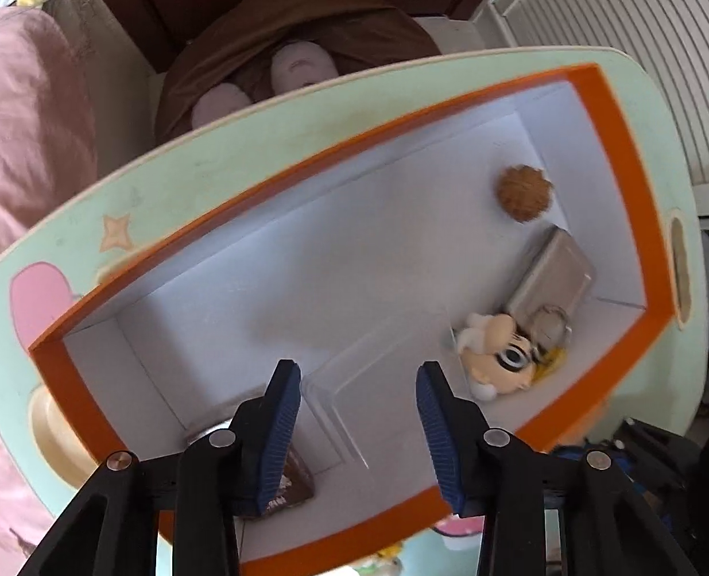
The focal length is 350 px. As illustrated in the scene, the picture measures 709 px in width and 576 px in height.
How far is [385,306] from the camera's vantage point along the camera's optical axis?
16.2cm

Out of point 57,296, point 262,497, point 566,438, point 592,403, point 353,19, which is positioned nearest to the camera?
point 262,497

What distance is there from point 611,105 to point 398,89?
4.13 inches

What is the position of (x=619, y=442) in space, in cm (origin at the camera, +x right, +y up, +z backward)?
(16.2, -9.5, -15.6)

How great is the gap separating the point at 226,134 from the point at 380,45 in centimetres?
52.0

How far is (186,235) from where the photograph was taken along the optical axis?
95 millimetres

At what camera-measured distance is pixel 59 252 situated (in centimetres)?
13.7

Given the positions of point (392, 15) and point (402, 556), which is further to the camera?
point (392, 15)

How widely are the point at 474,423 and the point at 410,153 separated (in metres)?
0.123

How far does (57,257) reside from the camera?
0.448ft

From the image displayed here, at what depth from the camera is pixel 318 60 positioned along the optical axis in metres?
0.505

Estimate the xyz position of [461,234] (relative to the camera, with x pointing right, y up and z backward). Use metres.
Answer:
(0.052, 0.026, -0.165)

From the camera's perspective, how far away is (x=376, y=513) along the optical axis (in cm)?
12.4

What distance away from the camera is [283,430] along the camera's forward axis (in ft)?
0.305

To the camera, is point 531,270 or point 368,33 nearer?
point 531,270

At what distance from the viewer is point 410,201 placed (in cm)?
15.9

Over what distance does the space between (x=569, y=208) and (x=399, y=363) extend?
0.125 metres

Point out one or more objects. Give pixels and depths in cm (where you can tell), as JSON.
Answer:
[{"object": "brown packet", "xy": [295, 483], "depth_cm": 13.9}, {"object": "mint table", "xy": [220, 156], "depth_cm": 14.6}, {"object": "clear plastic case", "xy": [375, 357]}, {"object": "silver tin", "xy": [553, 277], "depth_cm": 15.3}, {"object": "orange box", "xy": [639, 196], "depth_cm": 12.1}, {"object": "brown cushion", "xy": [301, 30], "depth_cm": 49.7}]
